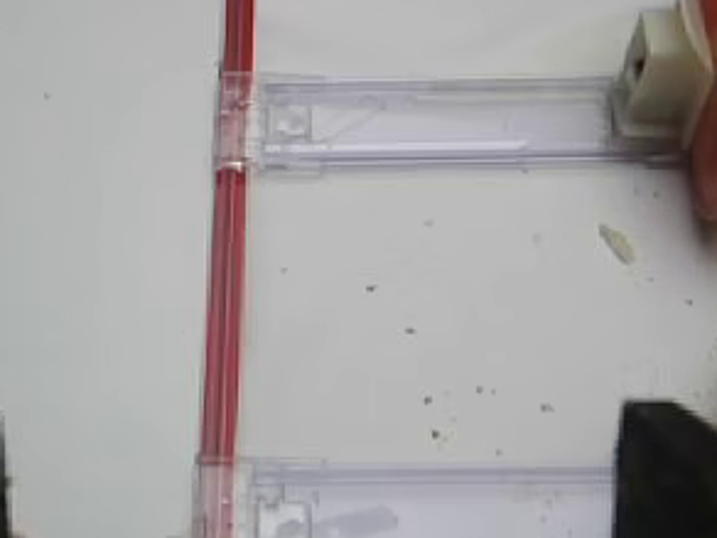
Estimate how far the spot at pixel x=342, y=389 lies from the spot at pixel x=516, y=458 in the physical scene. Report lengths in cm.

5.4

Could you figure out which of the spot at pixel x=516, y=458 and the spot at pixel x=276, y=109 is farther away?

spot at pixel x=276, y=109

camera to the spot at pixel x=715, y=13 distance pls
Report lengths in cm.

36.4

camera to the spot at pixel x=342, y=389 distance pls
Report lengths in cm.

35.7

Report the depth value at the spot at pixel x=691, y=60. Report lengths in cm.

36.2

